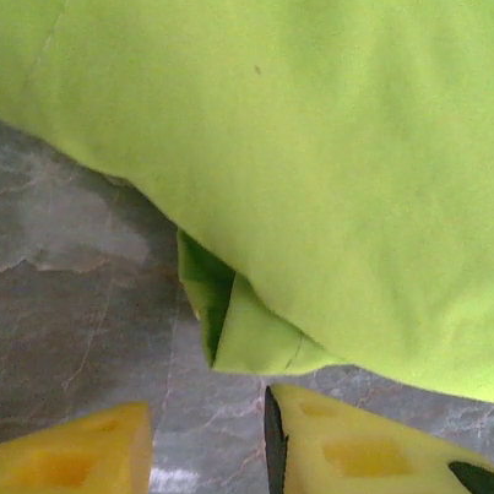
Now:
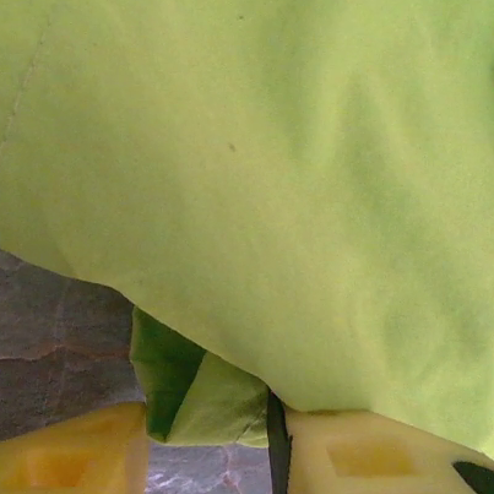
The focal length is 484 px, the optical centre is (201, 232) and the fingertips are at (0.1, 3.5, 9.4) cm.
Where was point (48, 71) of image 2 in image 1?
out of view
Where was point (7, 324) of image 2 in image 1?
[59, 235]
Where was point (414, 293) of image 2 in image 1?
[437, 222]
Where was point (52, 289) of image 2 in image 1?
[100, 205]
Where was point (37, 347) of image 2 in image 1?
[86, 260]
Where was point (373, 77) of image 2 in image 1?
[404, 9]
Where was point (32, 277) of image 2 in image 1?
[82, 191]
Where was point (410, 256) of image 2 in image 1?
[433, 188]
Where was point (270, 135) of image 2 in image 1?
[299, 60]
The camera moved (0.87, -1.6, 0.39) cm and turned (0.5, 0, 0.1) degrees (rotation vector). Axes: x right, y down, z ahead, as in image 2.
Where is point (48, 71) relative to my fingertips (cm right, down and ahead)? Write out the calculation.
Same point in image 1: out of view, so can't triangulate
Estimated depth ~ 8.3 cm
Right of the camera = (x - centre x) * depth / focal length = (48 - 201) * 8.3 / 484 = -2.6 cm
Down from the camera = (y - centre y) * depth / focal length = (71 - 232) * 8.3 / 484 = -2.8 cm
From the fingertips = (right, down, depth) - fingertips = (-2.6, -2.8, 8.3) - (0.1, 3.5, 9.4) = (-2.7, -6.3, -1.1) cm
Between the fingers? no
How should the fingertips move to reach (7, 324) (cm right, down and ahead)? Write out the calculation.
Same point in image 1: (59, 235)
Lens distortion: small
With the camera's turn undone = (59, 235) rotated by (-0.5, 0, -0.1) degrees = (59, 239)
Parallax in y = 239 - 324 = -85 px
Pixels from centre = 239 - 232 = 7 px
Depth = (focal length * move down - pixels from centre * move ahead) / parallax = (484 * (-1.6) - 7 * 0.39) / (-85) = (-774.4 - 2.73) / (-85) = -777.13 / (-85) = 9.1 cm
Right of the camera = (x - centre x) * depth / focal length = (7 - 201) * 9.1 / 484 = -3.6 cm
Down from the camera = (y - centre y) * depth / focal length = (324 - 232) * 9.1 / 484 = 1.7 cm
From the fingertips = (right, down, depth) - fingertips = (-3.6, 1.7, 9.1) - (0.1, 3.5, 9.4) = (-3.7, -1.8, -0.3) cm
Between the fingers? maybe
